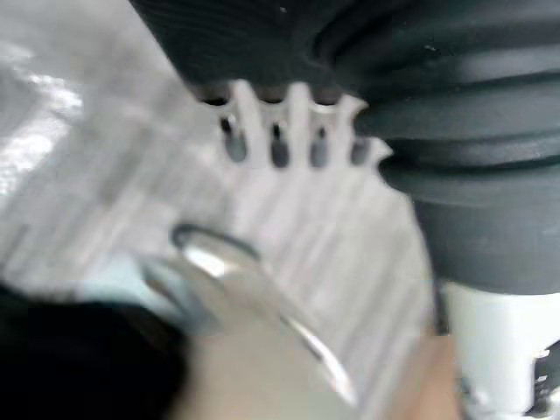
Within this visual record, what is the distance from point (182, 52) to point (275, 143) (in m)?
0.096

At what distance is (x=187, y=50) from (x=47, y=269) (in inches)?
22.44

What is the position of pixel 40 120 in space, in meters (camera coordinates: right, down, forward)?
(-0.421, -0.166, 0.450)

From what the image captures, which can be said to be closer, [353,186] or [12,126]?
[12,126]

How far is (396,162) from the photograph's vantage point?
74mm

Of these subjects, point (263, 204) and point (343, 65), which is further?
point (263, 204)

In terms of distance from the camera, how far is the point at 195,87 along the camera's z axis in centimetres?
10.2

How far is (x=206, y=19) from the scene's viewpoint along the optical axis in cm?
6.9

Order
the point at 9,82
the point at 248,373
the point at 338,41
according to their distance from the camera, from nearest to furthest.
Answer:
1. the point at 338,41
2. the point at 248,373
3. the point at 9,82

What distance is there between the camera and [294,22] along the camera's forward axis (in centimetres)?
6.3

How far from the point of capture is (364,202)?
0.649m

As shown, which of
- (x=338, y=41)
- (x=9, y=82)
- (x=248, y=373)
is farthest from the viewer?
(x=9, y=82)

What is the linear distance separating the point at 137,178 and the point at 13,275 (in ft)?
0.858

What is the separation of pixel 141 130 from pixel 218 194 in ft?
0.589

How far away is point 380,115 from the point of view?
0.208ft

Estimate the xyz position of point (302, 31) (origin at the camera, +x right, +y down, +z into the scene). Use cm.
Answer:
(0.3, -4.5, 6.4)

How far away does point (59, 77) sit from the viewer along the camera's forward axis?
17.82 inches

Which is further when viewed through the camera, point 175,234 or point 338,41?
point 175,234

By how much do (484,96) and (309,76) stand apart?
0.181ft

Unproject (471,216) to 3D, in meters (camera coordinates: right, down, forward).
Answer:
(0.044, 0.000, 0.064)

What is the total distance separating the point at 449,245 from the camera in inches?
2.88

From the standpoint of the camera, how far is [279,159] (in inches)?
7.45

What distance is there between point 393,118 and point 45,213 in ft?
1.957
